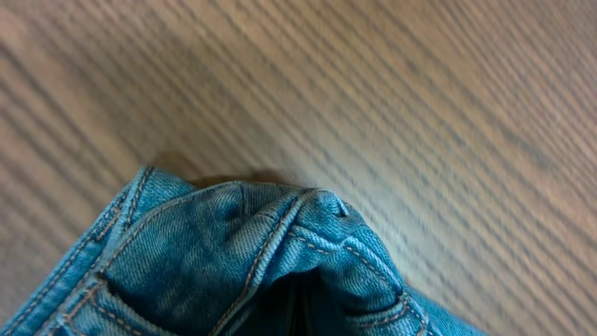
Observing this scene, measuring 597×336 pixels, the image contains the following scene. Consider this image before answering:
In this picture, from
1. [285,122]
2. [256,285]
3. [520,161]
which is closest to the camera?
[256,285]

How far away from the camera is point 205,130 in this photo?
10.4cm

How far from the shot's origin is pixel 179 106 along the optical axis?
0.103 metres

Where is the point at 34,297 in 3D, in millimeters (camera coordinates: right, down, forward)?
(-79, 38, 89)

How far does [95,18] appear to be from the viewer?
0.099 meters

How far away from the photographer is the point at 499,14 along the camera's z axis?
0.135m

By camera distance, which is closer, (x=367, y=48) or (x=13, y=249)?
(x=13, y=249)

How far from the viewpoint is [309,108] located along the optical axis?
0.368ft

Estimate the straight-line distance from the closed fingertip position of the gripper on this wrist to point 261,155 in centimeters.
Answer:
4.2

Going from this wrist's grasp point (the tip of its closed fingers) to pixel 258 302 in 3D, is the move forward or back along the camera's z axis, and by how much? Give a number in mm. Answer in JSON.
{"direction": "back", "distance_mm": 29}

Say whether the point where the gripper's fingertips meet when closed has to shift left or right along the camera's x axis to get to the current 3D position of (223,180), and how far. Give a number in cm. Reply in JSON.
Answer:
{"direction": "left", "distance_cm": 2.5}

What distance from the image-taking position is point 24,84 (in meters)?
0.093

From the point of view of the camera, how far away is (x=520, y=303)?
4.91 inches

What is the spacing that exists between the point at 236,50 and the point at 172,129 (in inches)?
1.42

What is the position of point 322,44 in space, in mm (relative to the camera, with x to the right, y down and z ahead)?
(9, -48, 115)

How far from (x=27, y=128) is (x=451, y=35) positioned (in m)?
0.160

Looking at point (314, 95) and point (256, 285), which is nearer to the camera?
point (256, 285)

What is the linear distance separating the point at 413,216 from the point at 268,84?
0.075 meters

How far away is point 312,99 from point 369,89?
0.024 metres

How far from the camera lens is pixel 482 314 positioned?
0.121m

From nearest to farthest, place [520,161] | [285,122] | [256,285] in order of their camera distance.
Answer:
[256,285]
[285,122]
[520,161]

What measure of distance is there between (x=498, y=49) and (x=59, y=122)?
173mm

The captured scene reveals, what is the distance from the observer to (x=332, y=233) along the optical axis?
0.297 ft

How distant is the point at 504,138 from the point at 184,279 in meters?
0.136

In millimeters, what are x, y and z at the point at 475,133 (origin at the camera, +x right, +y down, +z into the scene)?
(74, -15, 127)

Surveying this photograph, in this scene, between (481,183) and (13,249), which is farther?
(481,183)

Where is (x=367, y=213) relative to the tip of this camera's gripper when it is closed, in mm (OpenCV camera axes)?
(27, -17, 18)
